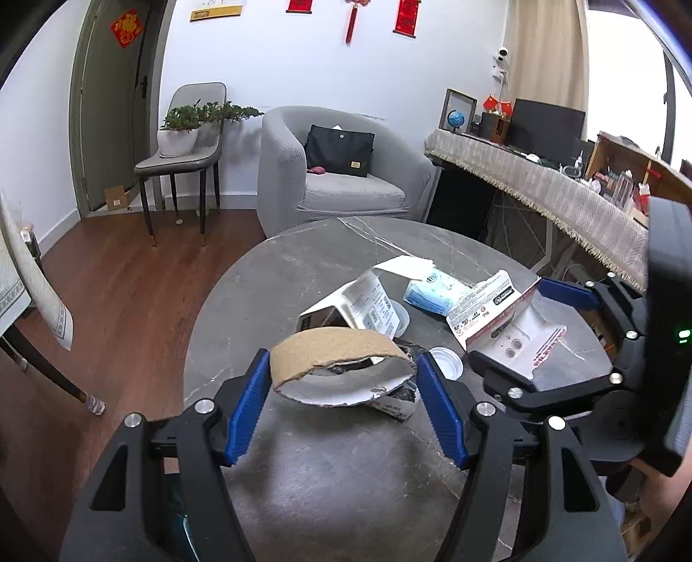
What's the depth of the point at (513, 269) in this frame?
About 355mm
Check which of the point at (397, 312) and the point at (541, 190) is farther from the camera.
The point at (541, 190)
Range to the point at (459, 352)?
About 204mm
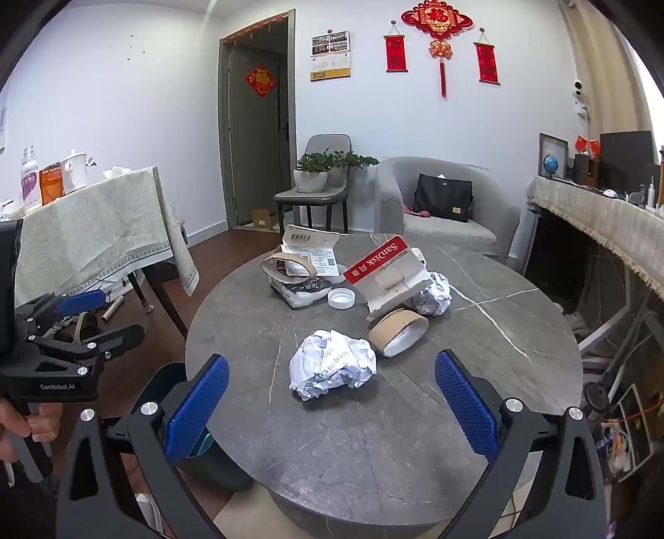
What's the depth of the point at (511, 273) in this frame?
About 353mm
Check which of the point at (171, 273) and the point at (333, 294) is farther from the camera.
The point at (171, 273)
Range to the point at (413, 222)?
About 1134mm
